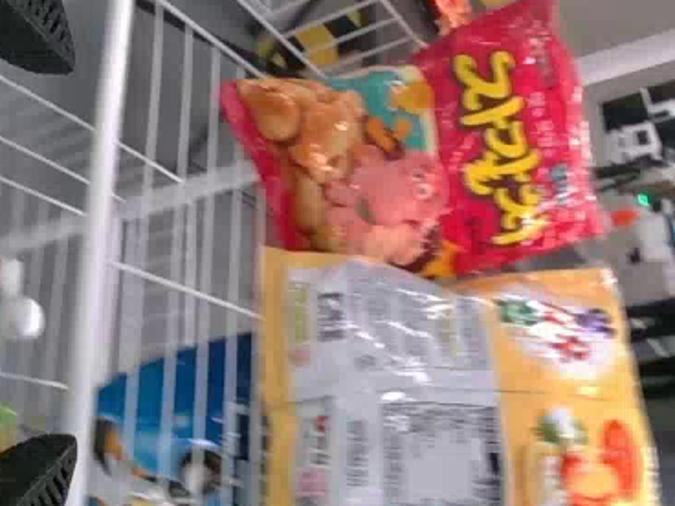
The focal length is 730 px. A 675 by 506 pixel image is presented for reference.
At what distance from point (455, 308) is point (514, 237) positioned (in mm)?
91

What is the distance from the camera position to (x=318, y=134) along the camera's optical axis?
44.2cm

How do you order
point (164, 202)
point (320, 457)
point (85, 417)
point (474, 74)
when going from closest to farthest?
1. point (85, 417)
2. point (320, 457)
3. point (474, 74)
4. point (164, 202)

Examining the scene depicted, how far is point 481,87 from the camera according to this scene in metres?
0.462

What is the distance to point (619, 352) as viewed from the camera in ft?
1.436

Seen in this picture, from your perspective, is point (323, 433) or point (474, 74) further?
point (474, 74)

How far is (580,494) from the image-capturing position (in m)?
0.385

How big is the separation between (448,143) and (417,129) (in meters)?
0.024

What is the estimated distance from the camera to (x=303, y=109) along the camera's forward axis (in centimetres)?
44.4

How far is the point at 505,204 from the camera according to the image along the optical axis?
1.562ft

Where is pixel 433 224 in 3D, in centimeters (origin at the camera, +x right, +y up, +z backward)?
(6.3, 1.9, -47.1)

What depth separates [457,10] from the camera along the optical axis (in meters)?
1.458

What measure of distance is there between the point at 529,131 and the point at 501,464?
218 millimetres

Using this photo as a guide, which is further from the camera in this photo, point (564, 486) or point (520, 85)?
point (520, 85)

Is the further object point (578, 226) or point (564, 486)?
point (578, 226)

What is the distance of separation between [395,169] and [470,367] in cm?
13.4

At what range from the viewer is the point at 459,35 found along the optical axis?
47.0 centimetres

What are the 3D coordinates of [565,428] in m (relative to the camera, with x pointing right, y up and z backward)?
(0.126, -0.097, -0.395)

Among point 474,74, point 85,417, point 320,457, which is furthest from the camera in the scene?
point 474,74

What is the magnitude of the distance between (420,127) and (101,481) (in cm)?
31.9

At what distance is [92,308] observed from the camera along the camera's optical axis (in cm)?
32.3

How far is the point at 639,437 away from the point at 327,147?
25.3 cm

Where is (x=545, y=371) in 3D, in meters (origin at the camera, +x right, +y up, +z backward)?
(0.119, -0.068, -0.408)
